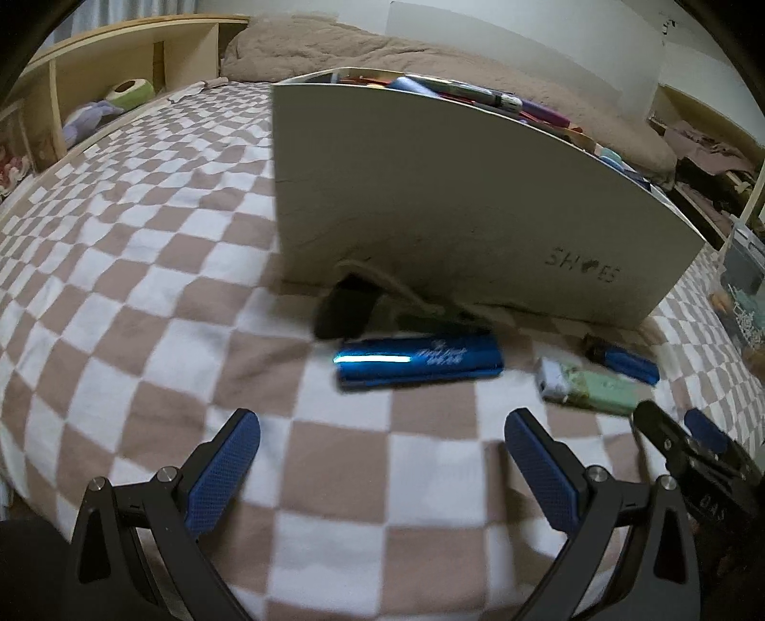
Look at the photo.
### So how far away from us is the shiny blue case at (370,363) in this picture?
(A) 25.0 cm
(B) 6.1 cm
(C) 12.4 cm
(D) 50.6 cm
C

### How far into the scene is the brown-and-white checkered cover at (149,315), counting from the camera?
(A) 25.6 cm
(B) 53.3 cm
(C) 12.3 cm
C

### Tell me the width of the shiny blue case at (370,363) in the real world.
2.1 cm

